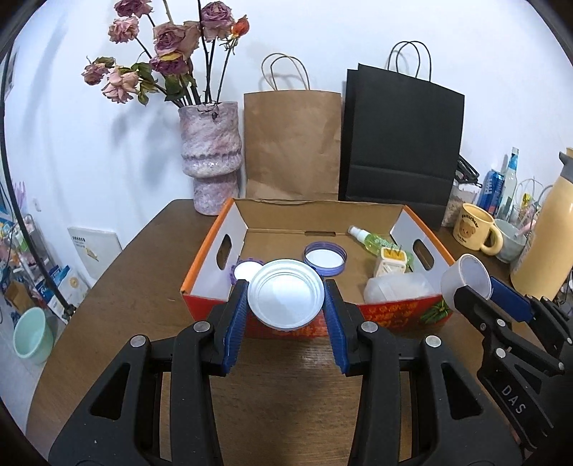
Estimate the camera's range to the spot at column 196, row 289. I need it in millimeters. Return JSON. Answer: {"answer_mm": 208}
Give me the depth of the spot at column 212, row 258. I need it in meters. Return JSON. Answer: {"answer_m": 0.258}
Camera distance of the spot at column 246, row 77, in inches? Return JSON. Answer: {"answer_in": 16.0}
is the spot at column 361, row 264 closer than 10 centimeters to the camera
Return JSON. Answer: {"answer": false}
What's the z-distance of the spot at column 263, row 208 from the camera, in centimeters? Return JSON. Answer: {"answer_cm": 38.7}
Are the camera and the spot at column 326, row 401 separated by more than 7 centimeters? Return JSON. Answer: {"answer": true}
